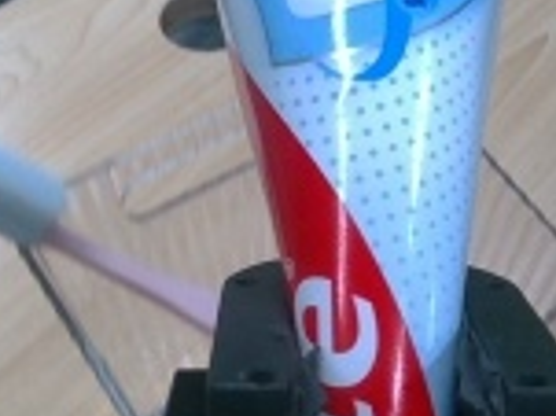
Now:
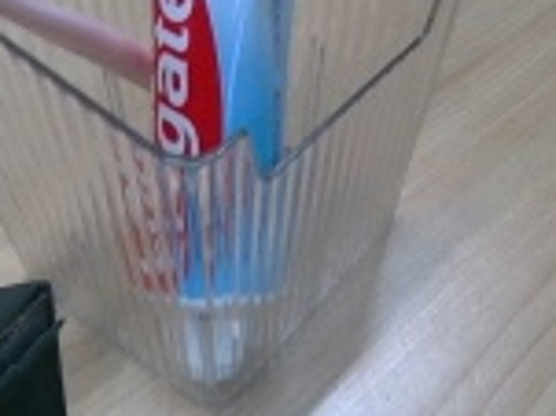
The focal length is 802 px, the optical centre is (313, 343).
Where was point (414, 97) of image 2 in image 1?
hidden
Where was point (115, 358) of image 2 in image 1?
out of view
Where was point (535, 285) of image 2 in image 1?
out of view
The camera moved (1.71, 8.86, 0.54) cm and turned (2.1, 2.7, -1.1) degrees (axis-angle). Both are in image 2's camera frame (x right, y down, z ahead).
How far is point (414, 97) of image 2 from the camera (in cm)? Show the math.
Match in image 1: hidden, so can't triangulate
Depth by eye ≈ 21.5 cm
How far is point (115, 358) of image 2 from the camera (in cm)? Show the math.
Match in image 1: out of view, so can't triangulate
Depth by eye ≈ 24.1 cm
